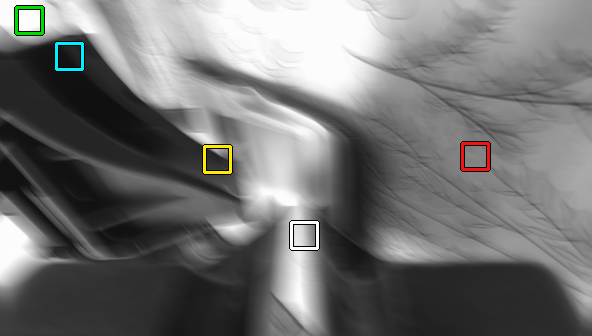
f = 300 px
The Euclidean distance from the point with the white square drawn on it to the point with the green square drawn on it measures 33cm.
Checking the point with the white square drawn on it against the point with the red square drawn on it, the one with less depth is the point with the red square drawn on it.
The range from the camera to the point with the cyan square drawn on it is 14cm.
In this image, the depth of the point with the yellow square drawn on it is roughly 17cm.
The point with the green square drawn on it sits 28cm from the camera.
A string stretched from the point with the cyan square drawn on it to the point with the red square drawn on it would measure 17cm.
